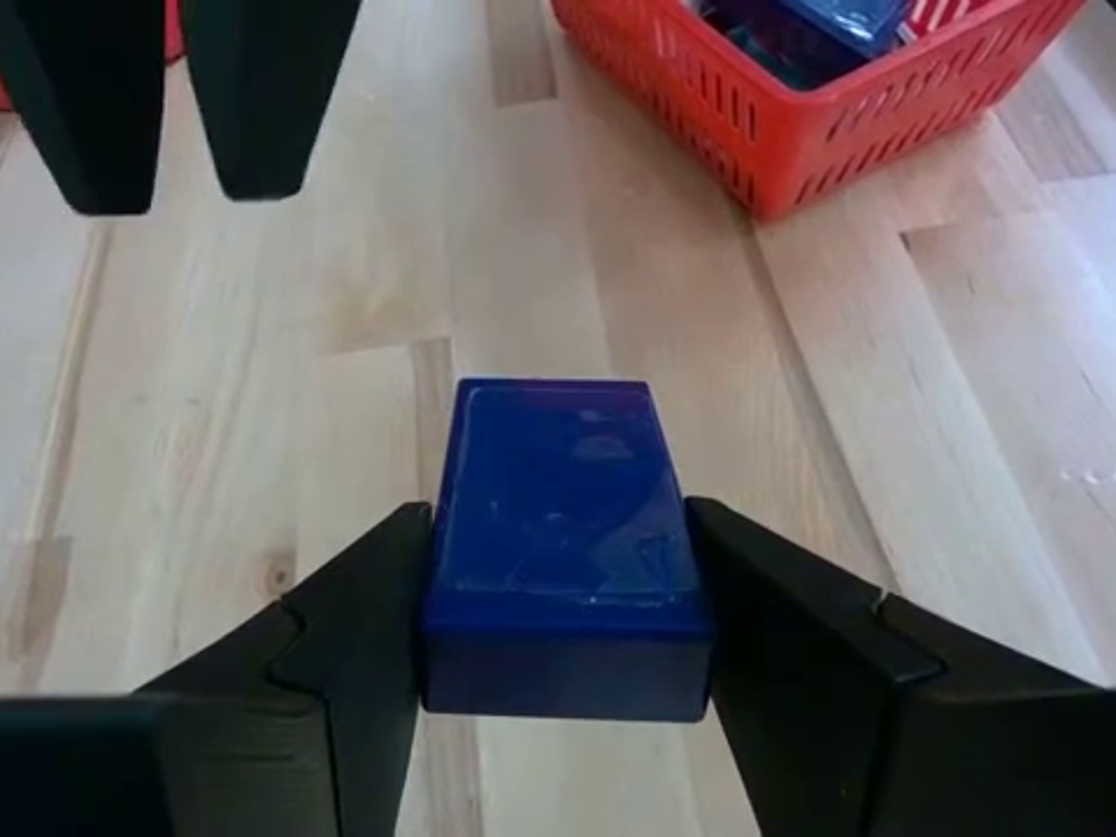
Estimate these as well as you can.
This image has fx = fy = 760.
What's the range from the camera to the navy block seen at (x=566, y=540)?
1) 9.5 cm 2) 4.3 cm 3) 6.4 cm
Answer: 1)
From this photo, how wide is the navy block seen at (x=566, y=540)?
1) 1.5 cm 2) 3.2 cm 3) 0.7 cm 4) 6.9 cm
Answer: 2)
